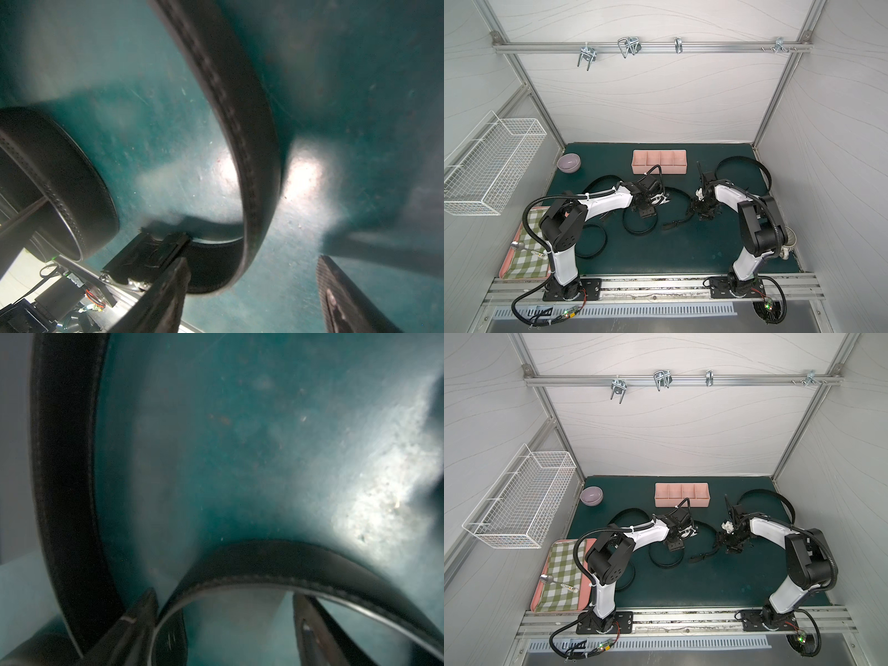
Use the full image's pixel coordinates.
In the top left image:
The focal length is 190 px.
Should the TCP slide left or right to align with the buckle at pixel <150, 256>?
left
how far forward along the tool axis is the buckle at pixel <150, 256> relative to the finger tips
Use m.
0.040
